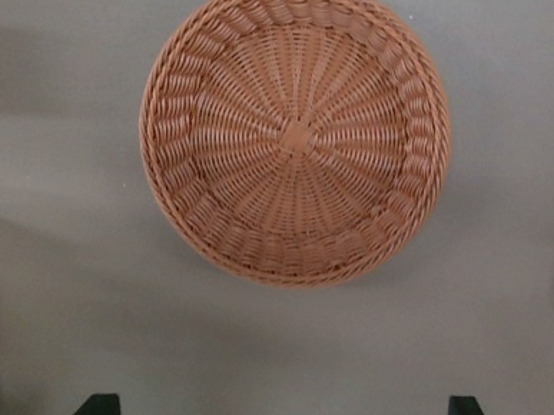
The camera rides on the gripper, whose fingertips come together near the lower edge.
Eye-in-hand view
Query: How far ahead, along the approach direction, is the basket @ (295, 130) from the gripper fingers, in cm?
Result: The fingertips would draw even with the basket @ (295, 130) after a forward move of 41.6 cm.
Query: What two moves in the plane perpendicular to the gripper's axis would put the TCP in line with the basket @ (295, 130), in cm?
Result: In the gripper frame, pointing the fingers straight at the basket @ (295, 130) calls for a shift of 2.0 cm left and 8.1 cm up.
